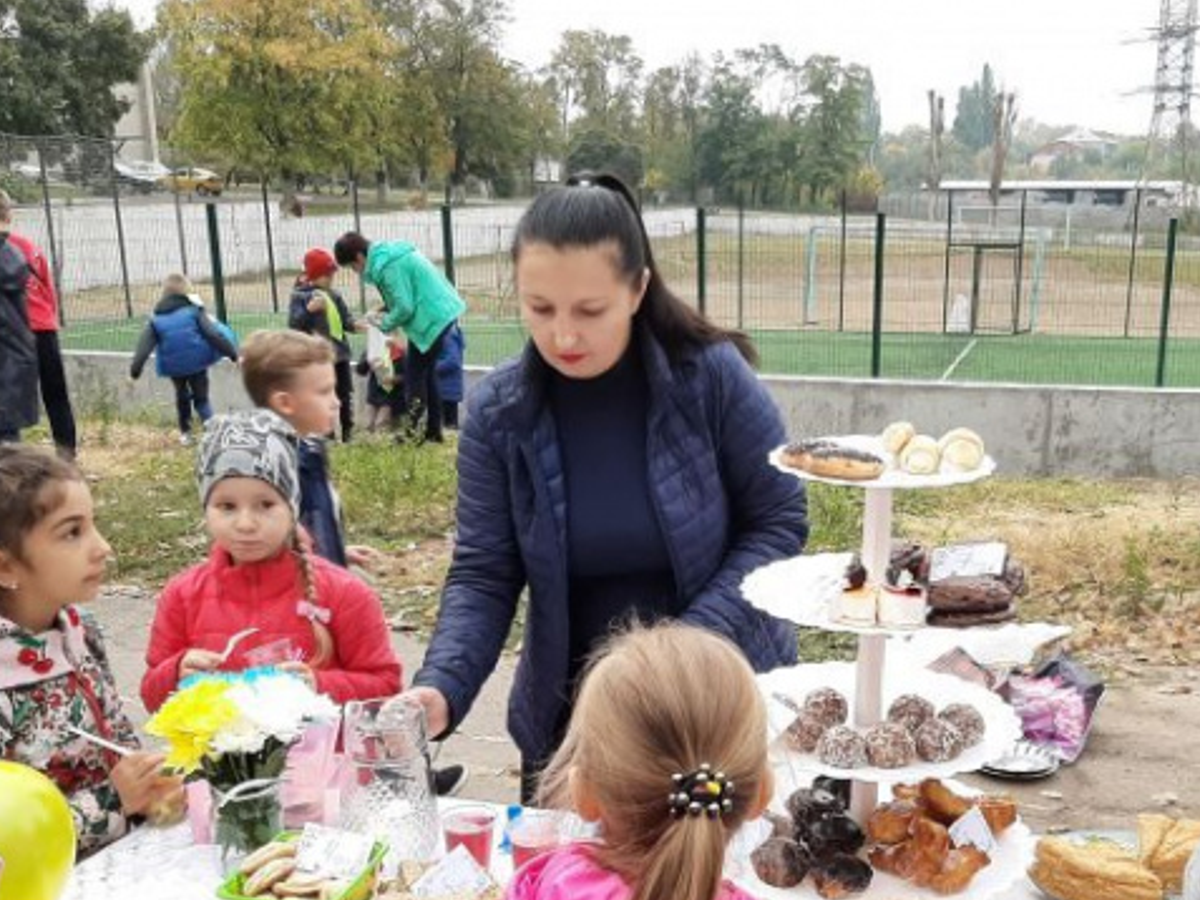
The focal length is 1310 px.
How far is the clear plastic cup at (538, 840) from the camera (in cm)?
220.5
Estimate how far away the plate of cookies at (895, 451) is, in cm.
202.3
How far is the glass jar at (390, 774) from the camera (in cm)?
228.9
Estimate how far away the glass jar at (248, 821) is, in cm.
223.8
